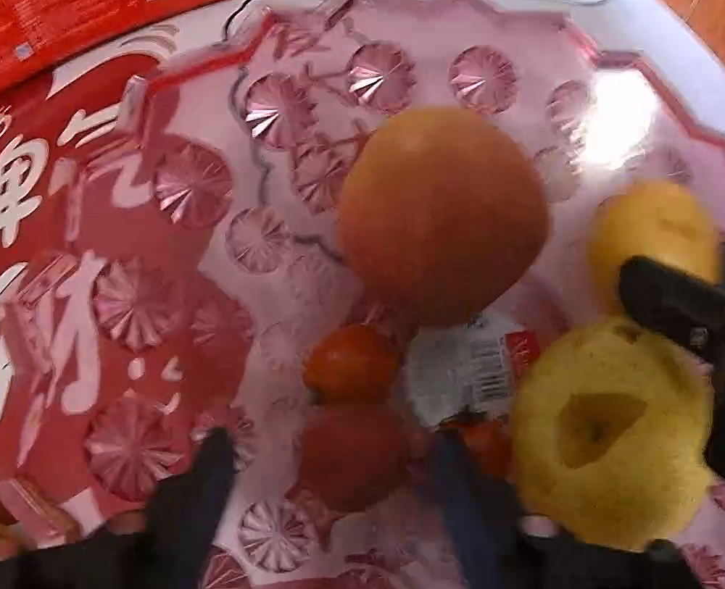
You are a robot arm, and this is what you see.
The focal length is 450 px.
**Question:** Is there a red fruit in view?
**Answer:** yes

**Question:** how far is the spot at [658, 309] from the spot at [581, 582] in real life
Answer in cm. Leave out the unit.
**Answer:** 7.3

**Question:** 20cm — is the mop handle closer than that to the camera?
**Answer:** mop handle not found

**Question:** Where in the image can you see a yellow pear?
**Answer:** [614, 438]

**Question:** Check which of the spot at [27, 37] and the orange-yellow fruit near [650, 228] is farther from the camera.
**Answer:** spot at [27, 37]

